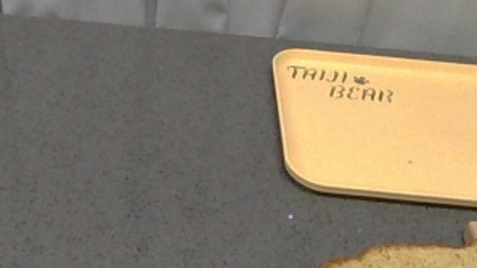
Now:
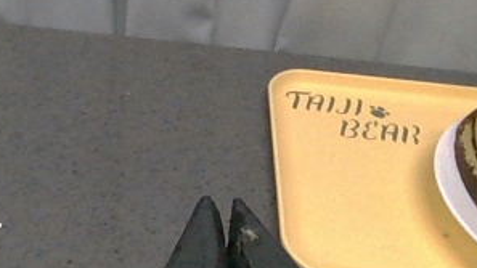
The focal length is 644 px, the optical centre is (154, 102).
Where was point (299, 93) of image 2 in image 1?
[297, 67]
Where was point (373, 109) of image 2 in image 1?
[356, 79]
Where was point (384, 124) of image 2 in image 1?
[364, 89]
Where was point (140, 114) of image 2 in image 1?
[172, 82]
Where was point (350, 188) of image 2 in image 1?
[338, 131]
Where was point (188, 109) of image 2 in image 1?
[210, 79]
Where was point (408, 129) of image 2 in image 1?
[383, 92]
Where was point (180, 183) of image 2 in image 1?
[206, 128]
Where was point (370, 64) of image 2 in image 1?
[354, 47]
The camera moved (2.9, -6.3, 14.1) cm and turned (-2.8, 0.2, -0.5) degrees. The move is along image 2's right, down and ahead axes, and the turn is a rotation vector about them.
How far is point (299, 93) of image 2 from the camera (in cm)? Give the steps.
In image 1: (297, 67)
Lens distortion: small
With the camera's turn undone = (297, 67) rotated by (2.8, -0.2, 0.5) degrees = (296, 37)
Disparity in y = 37 - 93 = -56 px
Pixels from centre = 37 - 102 = -65 px
Depth = (focal length * move down - pixels from centre * move ahead) / disparity = (644 * (-6.3) - (-65) * 14.1) / (-56) = (-4057.2 - (-916.5)) / (-56) = -3140.7 / (-56) = 56.1 cm
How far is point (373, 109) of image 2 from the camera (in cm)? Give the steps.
In image 1: (356, 79)
Lens distortion: small
With the camera's turn undone = (356, 79) rotated by (2.8, -0.2, 0.5) degrees = (354, 49)
Disparity in y = 49 - 109 = -60 px
Pixels from centre = 49 - 102 = -53 px
Depth = (focal length * move down - pixels from centre * move ahead) / disparity = (644 * (-6.3) - (-53) * 14.1) / (-60) = (-4057.2 - (-747.3)) / (-60) = -3309.9 / (-60) = 55.2 cm
